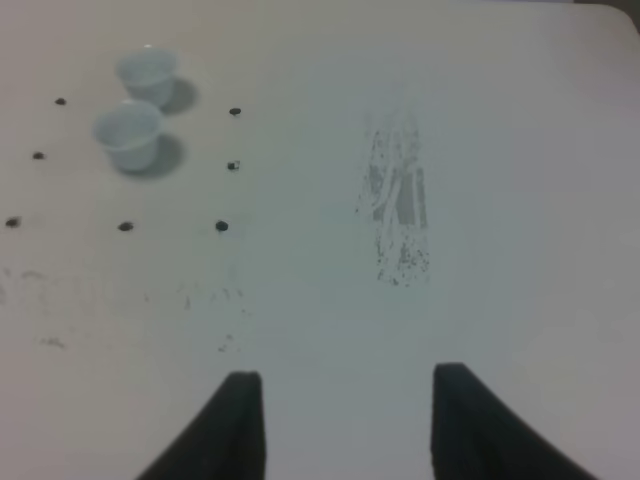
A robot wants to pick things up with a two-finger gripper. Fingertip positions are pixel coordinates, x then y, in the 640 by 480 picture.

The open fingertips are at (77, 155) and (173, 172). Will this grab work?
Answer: Yes

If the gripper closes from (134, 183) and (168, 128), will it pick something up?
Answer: Yes

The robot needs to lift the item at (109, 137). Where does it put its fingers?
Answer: [[85, 161], [181, 138]]

